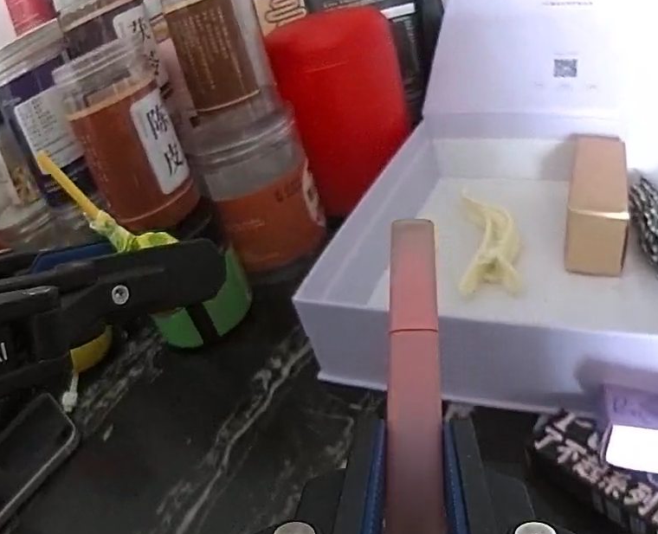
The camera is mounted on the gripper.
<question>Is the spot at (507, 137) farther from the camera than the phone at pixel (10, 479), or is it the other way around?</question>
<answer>spot at (507, 137)</answer>
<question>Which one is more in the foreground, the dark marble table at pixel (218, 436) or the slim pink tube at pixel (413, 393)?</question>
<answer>slim pink tube</answer>
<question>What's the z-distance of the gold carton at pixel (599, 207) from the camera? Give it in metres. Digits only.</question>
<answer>0.271</answer>
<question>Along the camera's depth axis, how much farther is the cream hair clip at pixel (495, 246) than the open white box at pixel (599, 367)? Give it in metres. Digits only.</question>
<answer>0.106</answer>
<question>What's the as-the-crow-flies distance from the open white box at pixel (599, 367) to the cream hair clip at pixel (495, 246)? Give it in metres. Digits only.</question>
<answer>0.120</answer>
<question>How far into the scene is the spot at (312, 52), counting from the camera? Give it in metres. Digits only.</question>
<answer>0.348</answer>
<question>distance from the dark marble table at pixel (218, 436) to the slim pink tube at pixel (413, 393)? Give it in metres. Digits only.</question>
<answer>0.192</answer>
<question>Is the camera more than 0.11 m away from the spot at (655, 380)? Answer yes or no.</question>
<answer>Yes</answer>
